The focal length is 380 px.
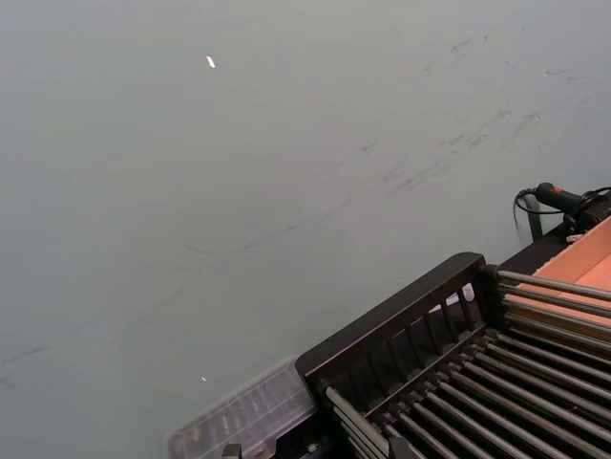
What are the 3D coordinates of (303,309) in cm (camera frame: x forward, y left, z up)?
(49.8, 0.7, -10.4)

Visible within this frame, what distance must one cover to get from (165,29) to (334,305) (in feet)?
1.227

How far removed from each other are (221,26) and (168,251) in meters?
0.239

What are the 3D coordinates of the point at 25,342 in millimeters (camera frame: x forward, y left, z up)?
(396, 299, -119)

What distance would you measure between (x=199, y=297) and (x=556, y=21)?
0.616 metres

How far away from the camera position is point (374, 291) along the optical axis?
0.534 meters

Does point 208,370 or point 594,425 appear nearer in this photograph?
point 594,425

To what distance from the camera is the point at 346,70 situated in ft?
1.410

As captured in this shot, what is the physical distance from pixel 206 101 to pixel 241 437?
35.5 centimetres

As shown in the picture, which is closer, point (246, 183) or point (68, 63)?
point (68, 63)

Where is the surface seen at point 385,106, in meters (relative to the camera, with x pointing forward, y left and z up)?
(0.468, -0.094, 0.152)

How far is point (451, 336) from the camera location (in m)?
0.414

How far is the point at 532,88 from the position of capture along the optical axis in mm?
556

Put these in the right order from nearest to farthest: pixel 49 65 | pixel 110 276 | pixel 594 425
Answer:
pixel 594 425 → pixel 49 65 → pixel 110 276

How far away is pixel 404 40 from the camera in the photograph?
1.474 ft

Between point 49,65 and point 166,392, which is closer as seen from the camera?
point 49,65

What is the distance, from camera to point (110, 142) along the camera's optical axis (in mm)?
373

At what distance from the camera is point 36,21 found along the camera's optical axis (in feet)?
1.071

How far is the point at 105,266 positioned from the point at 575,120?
2.353 ft

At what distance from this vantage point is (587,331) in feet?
1.028

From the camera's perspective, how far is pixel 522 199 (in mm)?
599

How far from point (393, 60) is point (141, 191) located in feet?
1.070

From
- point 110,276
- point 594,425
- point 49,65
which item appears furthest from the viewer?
point 110,276
